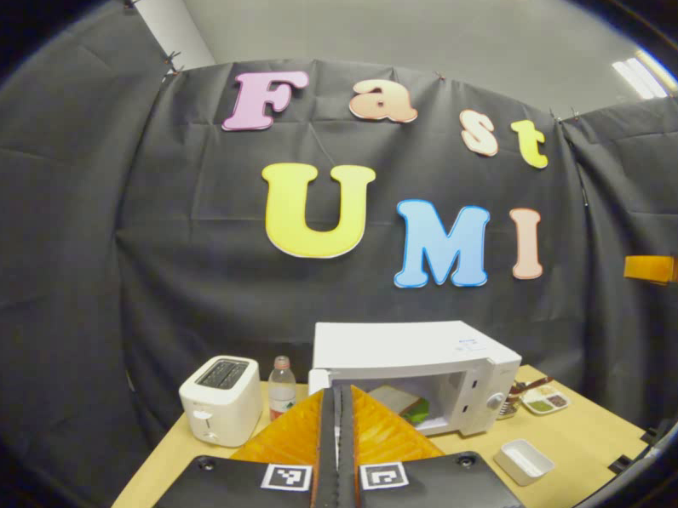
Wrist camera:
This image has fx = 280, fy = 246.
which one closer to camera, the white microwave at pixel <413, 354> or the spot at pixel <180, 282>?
the white microwave at pixel <413, 354>
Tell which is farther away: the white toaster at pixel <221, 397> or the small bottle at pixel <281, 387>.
the small bottle
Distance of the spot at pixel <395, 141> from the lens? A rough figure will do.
34 inches
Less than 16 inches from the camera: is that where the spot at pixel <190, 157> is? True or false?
false
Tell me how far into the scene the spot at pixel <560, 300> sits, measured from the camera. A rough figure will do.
36 inches
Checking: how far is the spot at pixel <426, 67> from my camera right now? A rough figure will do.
40 inches
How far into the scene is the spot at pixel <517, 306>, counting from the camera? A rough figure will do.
36 inches
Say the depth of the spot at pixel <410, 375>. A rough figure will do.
18 inches
